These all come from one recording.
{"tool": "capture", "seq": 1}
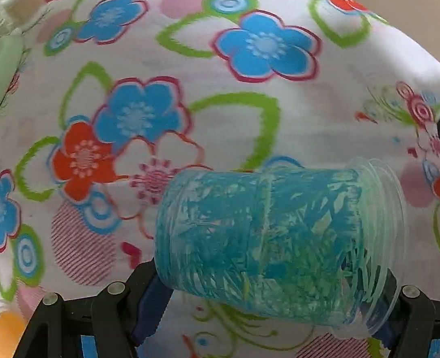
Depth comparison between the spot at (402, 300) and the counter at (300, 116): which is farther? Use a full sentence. For the spot at (402, 300) versus the counter at (300, 116), the deeper object is the counter at (300, 116).
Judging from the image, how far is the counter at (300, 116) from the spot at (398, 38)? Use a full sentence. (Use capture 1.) From the counter at (300, 116) to the spot at (398, 38) it is 14.7 cm.
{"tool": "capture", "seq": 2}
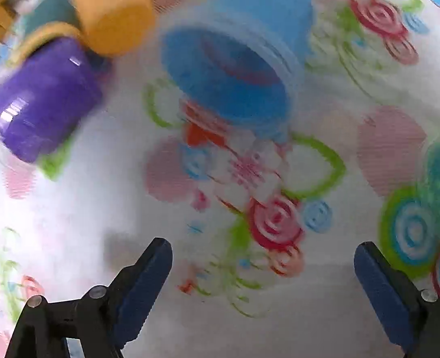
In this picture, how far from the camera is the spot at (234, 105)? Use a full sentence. The camera sees the spot at (234, 105) at a depth of 14.0 cm.
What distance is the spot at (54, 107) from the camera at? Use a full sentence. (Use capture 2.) The distance between the lens and the spot at (54, 107) is 12.2 cm.
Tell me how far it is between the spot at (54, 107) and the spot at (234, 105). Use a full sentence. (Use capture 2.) From the spot at (54, 107) to the spot at (234, 105) it is 11.1 cm.
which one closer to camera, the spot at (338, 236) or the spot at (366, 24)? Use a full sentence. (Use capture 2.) The spot at (338, 236) and the spot at (366, 24) differ in depth, and the closer of them is the spot at (338, 236).
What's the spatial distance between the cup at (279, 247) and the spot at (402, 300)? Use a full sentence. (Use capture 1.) A straight line from the cup at (279, 247) to the spot at (402, 300) would be 4.9 cm long.
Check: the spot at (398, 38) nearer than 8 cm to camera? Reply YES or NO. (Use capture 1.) NO
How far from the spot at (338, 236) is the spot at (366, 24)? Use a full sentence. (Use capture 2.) A string stretched from the spot at (366, 24) to the spot at (338, 236) would measure 15.8 cm.
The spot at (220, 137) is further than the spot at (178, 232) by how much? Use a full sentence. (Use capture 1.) Subtracting the depth of the spot at (178, 232) from that of the spot at (220, 137) gives 7.7 cm.
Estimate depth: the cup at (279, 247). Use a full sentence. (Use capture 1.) The scene depth at the cup at (279, 247) is 7.0 cm.
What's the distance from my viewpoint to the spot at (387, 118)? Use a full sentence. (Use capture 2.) By my estimate, the spot at (387, 118) is 12.3 cm from the camera.
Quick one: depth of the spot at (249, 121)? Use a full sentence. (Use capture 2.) The camera is separated from the spot at (249, 121) by 13.7 cm.
